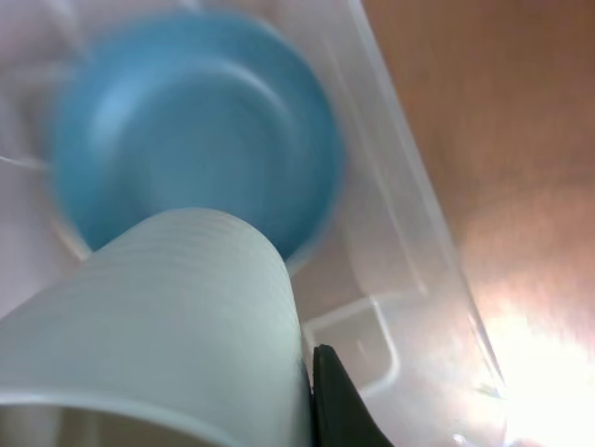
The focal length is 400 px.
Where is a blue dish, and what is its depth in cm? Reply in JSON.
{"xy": [193, 122], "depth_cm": 33.4}
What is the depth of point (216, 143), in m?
0.337
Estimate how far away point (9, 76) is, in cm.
34.4
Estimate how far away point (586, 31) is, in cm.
47.5
